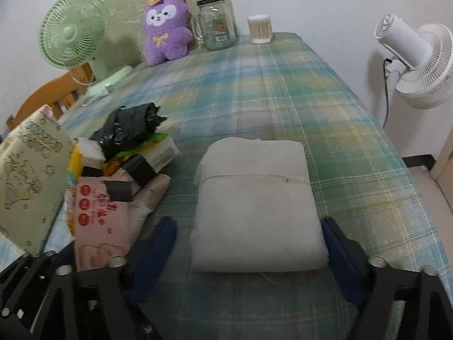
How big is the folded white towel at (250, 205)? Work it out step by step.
Actual size ~ 6.8 cm
Endpoints: (196, 205), (315, 205)
Size in the image = 315 - 196 = 119 px
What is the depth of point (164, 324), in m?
0.086
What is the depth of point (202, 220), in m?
0.108
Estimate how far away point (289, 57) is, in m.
0.336
